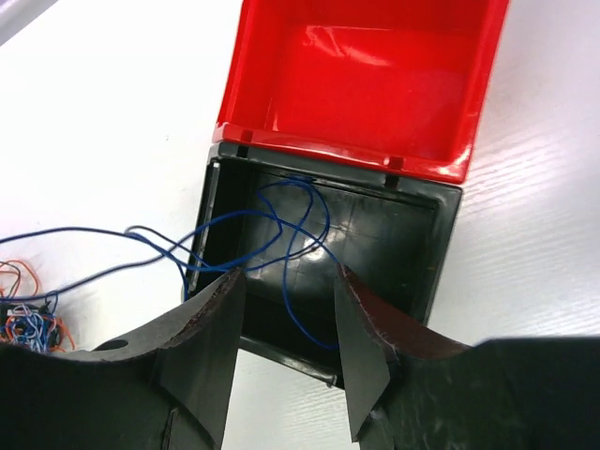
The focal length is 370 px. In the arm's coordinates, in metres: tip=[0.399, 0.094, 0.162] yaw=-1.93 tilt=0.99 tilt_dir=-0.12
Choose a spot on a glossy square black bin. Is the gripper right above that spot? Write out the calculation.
Glossy square black bin: pixel (392, 220)
Going straight down, the gripper lands at: (358, 265)
Error right in the image ≈ 0.025 m
Error up in the image ≈ 0.032 m
Image right, in the arm's axes = (cos(yaw), sin(yaw)) = (cos(-1.93), sin(-1.93)) = (-0.352, -0.936)
Image up, in the arm's axes = (-sin(yaw), cos(yaw)) = (0.936, -0.352)
Move = error right · image right + error up · image up = 0.025 · (-0.352, -0.936) + 0.032 · (0.936, -0.352) = (0.021, -0.035) m
Target = tip + move = (0.399, 0.094) + (0.021, -0.035) = (0.420, 0.059) m
Distance to move = √(0.021² + (-0.035)²) = 0.041 m
Lined up (within 0.02 m)? 0.041 ≥ 0.02, so no
